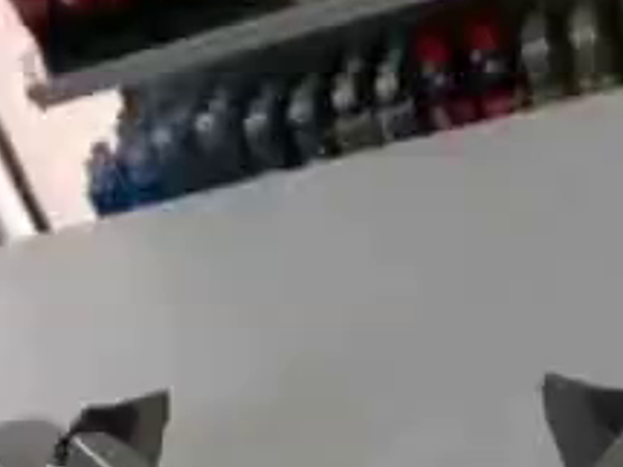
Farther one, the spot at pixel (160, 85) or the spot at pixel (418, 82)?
the spot at pixel (160, 85)

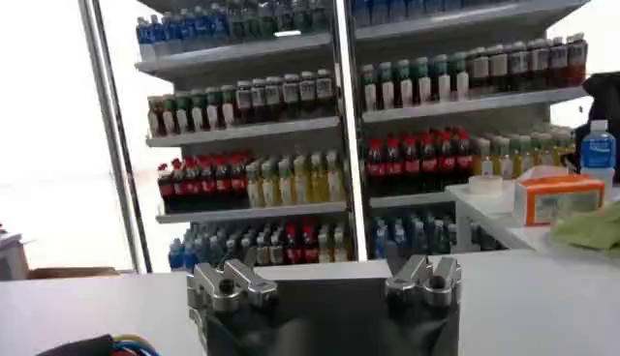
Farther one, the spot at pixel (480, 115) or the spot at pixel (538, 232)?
the spot at pixel (480, 115)

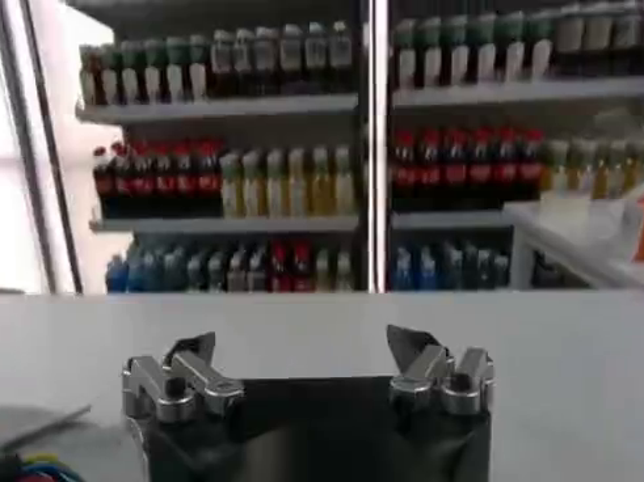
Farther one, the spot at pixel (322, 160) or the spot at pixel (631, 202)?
the spot at pixel (322, 160)

